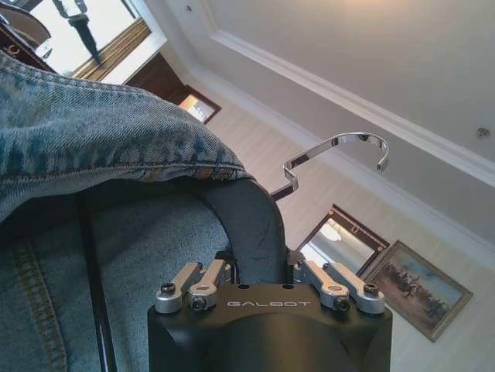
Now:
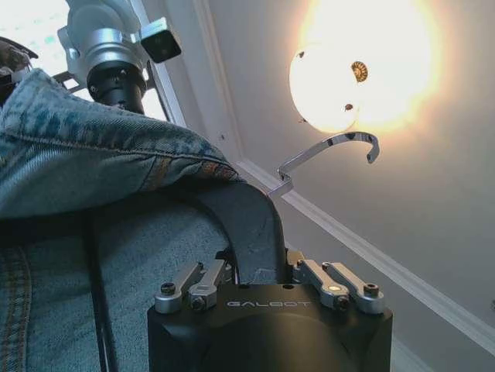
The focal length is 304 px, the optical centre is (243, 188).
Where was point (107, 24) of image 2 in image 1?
out of view
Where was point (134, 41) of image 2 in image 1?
out of view
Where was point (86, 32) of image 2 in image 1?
out of view
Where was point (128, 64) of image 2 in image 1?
out of view
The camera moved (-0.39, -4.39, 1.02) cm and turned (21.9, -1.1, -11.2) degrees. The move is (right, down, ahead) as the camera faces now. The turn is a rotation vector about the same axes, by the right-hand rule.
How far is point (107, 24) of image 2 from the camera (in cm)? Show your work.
Same point in image 1: out of view, so can't triangulate
Estimated depth ≈ 38.3 cm
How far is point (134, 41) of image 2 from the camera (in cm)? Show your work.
Same point in image 1: out of view, so can't triangulate
Estimated depth ≈ 38.4 cm
